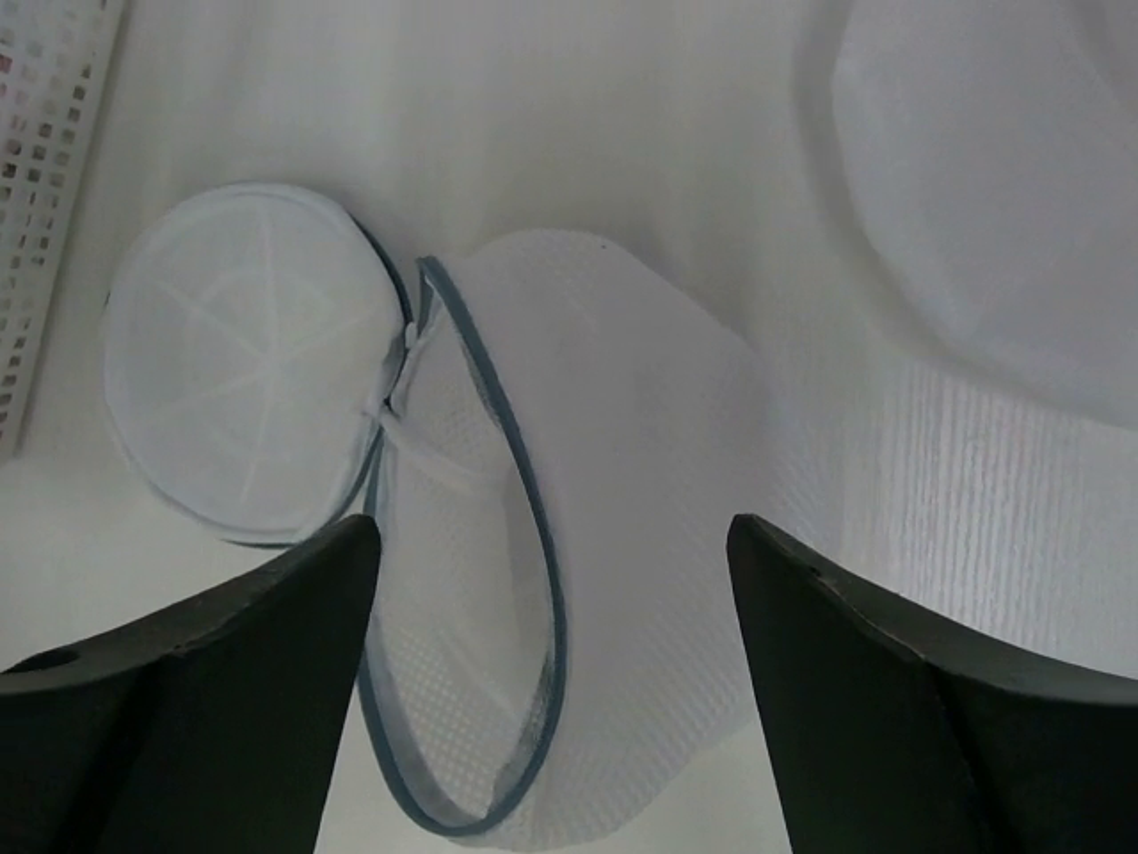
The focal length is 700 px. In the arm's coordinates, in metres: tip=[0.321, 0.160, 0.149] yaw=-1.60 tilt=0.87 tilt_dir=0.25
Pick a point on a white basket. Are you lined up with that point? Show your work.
White basket: at (57, 43)
Where the gripper would land, going straight down: (646, 477)
Gap right in the picture ≈ -0.257 m
Gap up in the picture ≈ 0.180 m
Picture right, in the arm's axes = (cos(yaw), sin(yaw)) = (cos(-1.60), sin(-1.60)) = (-0.029, -1.000)
Picture up, in the arm's axes = (-sin(yaw), cos(yaw)) = (1.000, -0.029)
Move = gap right * picture right + gap up * picture up = -0.257 * (-0.029, -1.000) + 0.180 * (1.000, -0.029) = (0.187, 0.252) m
Target = tip + move = (0.321, 0.160) + (0.187, 0.252) = (0.508, 0.412) m
Length of the move = sqrt(0.187^2 + 0.252^2) = 0.314 m
Lined up (within 0.02 m)? 0.314 >= 0.02, so no
